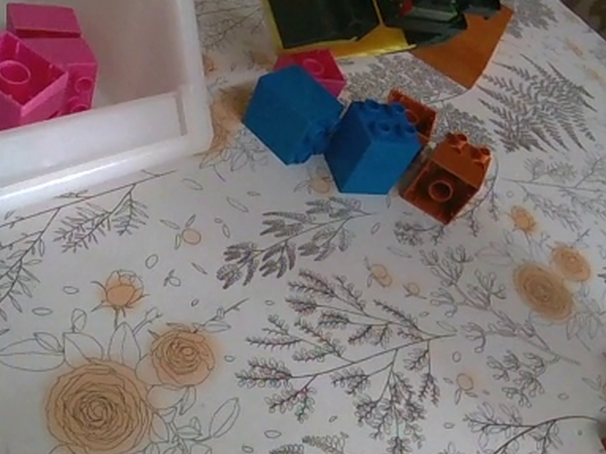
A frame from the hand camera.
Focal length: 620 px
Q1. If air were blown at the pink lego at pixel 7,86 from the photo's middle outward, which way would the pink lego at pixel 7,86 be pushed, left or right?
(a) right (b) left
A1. b

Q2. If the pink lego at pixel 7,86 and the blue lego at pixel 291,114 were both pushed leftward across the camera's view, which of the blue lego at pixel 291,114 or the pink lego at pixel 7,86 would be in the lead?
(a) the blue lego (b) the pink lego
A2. b

